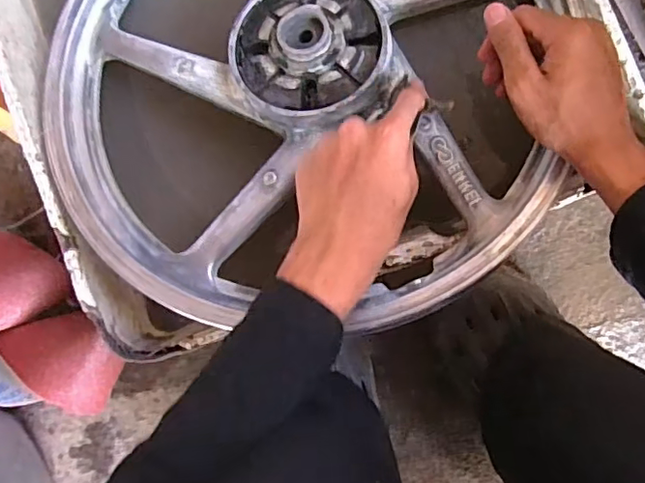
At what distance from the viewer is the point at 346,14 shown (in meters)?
0.435

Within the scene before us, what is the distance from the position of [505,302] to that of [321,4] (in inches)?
11.87

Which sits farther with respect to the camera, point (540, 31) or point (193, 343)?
point (193, 343)

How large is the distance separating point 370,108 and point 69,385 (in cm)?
36.6

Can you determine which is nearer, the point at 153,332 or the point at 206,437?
the point at 206,437

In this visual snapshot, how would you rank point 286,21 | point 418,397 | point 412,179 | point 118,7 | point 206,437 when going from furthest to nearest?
point 418,397 > point 118,7 > point 286,21 > point 412,179 > point 206,437

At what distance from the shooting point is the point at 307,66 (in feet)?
1.371

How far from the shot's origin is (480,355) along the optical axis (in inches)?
19.51

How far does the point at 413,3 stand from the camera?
0.455 m

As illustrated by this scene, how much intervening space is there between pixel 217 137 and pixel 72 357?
0.246 meters

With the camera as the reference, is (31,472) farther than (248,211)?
Yes

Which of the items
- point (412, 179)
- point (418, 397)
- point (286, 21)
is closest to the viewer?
point (412, 179)

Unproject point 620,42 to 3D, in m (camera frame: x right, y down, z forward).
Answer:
(0.238, -0.159, 0.411)

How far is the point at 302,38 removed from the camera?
426 millimetres

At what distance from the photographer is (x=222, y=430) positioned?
1.062 ft

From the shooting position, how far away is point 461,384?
50.2cm

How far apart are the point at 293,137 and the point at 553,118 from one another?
19.6 centimetres

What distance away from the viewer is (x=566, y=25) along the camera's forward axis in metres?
0.341

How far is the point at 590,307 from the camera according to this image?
53.5 cm

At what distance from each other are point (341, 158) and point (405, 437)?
0.325m

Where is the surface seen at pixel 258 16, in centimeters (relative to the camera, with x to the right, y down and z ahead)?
(-5.1, -18.3, 44.9)

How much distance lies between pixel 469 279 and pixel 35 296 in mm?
414

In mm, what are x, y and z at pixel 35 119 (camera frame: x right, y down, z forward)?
(-232, -102, 483)
